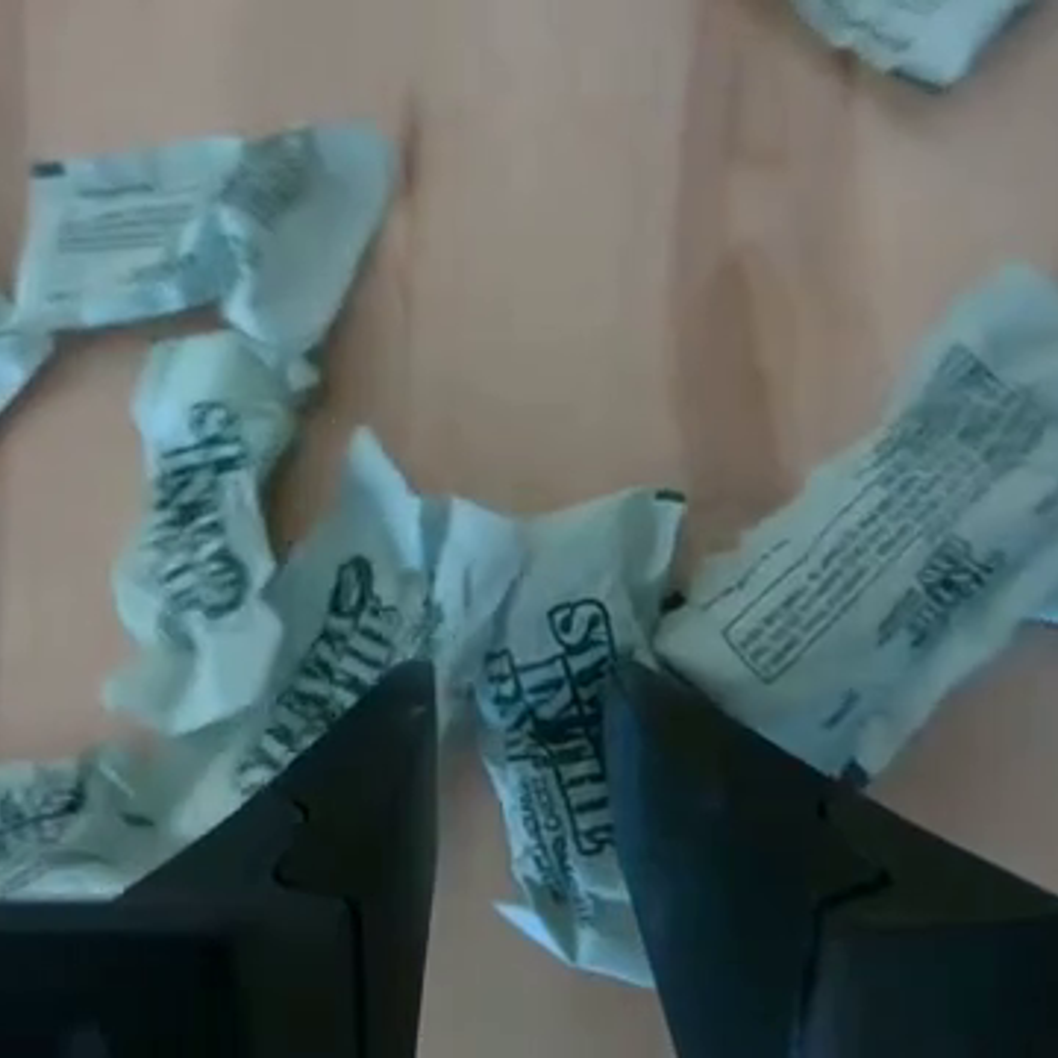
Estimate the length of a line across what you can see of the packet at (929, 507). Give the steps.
Physical span ≈ 2.4 cm
Endpoints: (863, 441), (1033, 612)
Span in pixels = √((1033 - 863)² + (612 - 441)²) = 241 px
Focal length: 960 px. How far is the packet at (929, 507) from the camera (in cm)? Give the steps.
Distance = focal length · physical span / span in pixels = 960 · 2.4 / 241 = 9.6 cm
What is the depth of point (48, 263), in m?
0.136
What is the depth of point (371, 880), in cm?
6.2
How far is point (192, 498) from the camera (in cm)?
12.2
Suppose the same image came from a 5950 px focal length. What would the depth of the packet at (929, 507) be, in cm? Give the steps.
Distance = focal length · physical span / span in pixels = 5950 · 2.4 / 241 = 59.3 cm
